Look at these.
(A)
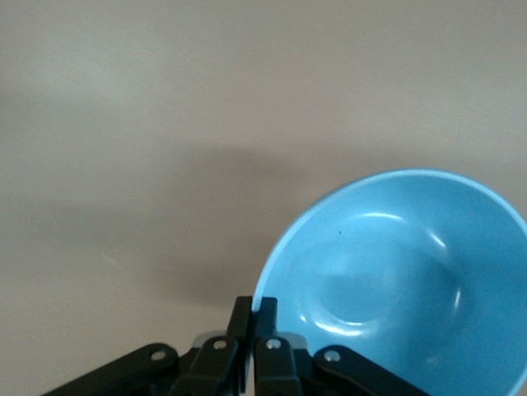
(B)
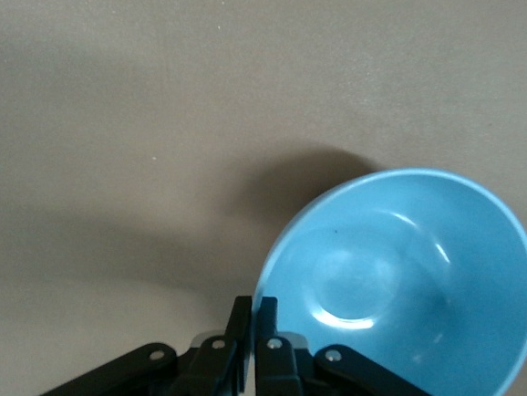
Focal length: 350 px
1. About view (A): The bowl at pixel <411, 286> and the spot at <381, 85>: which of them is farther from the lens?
The spot at <381, 85> is farther.
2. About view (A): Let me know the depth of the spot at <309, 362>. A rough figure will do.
The depth is 0.12 meters.
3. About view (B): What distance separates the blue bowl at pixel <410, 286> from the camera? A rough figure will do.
About 0.18 meters from the camera.
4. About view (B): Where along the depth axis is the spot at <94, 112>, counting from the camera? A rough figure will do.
Depth: 0.16 meters.
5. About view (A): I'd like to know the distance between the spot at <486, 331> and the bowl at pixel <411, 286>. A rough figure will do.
The distance is about 0.04 meters.
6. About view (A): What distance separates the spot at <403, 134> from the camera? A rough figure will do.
I'd say 0.28 meters.
